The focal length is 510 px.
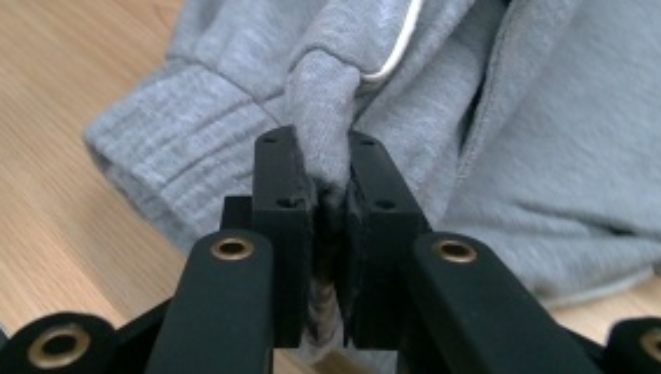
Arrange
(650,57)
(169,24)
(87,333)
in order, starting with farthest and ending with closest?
(169,24)
(650,57)
(87,333)

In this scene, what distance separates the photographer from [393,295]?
0.081 meters

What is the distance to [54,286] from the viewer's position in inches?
6.41

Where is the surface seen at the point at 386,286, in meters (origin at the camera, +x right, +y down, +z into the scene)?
(0.008, 0.015, 0.080)

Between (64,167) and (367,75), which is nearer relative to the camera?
(367,75)

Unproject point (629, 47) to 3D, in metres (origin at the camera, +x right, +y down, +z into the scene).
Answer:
(0.123, -0.058, 0.222)

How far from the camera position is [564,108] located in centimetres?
19.9

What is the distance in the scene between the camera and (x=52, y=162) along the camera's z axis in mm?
191

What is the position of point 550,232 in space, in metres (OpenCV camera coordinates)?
(0.066, 0.014, 0.164)

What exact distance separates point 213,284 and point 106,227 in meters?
0.130

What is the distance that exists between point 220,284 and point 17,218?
0.151 meters

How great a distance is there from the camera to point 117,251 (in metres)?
0.171

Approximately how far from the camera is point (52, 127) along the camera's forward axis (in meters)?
0.200

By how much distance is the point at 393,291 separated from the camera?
0.264ft

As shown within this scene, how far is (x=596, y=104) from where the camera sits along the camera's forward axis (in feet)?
0.669

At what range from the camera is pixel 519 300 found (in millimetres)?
65

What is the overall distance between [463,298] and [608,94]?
6.94 inches

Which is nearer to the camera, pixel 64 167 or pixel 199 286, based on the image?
pixel 199 286

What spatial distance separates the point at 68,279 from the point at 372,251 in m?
0.130

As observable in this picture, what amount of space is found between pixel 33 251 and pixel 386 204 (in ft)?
0.476

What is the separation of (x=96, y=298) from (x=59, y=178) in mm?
55

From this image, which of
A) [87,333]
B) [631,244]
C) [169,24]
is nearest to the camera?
[87,333]

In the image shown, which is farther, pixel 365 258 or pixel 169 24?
pixel 169 24
